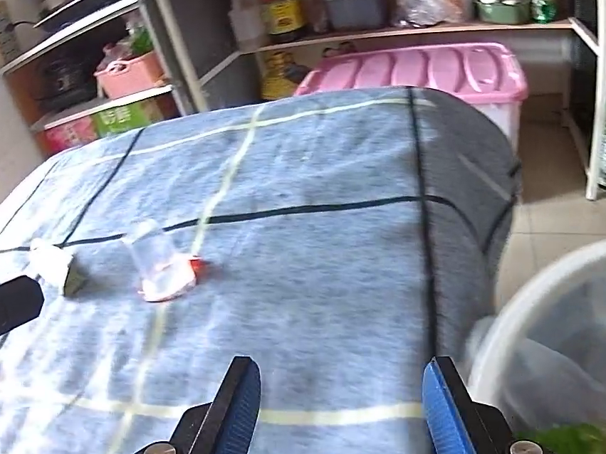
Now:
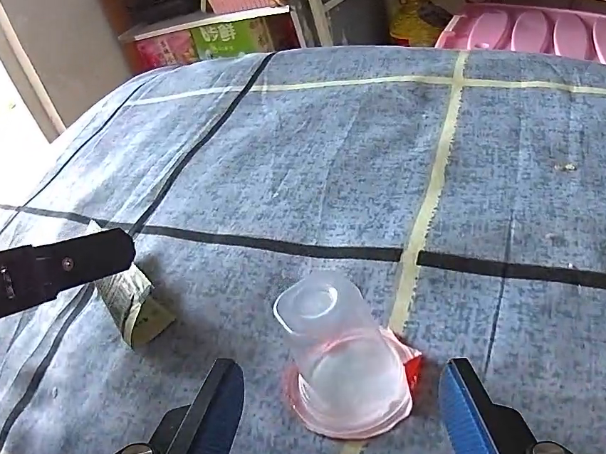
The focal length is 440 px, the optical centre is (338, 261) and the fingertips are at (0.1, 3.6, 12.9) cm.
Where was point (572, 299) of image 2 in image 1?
[284, 221]
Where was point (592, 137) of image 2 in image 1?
[326, 137]
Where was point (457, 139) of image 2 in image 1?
[243, 159]
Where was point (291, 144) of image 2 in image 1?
[151, 182]
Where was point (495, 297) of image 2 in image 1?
[244, 229]
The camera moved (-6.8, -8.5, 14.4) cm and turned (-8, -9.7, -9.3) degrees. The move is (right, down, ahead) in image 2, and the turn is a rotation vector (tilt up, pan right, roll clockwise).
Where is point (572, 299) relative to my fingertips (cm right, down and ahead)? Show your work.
Match in image 1: (284, 221)
Lens distortion: too large to triangulate
Estimated depth ≈ 15.1 cm
Right of the camera ≈ 9.0 cm
Down from the camera ≈ 1.5 cm
Offset = (right, down, depth) - fingertips = (9.0, 1.5, 15.1) - (0.1, 3.6, 12.9) = (8.9, -2.1, 2.2) cm
Between the fingers? no
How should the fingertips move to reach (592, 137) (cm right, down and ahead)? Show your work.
Match in image 1: (326, 137)
Lens distortion: too large to triangulate
Estimated depth ≈ 20.7 cm
Right of the camera ≈ 14.1 cm
Down from the camera ≈ -6.8 cm
Offset = (right, down, depth) - fingertips = (14.1, -6.8, 20.7) - (0.1, 3.6, 12.9) = (14.0, -10.4, 7.8) cm
Between the fingers? no
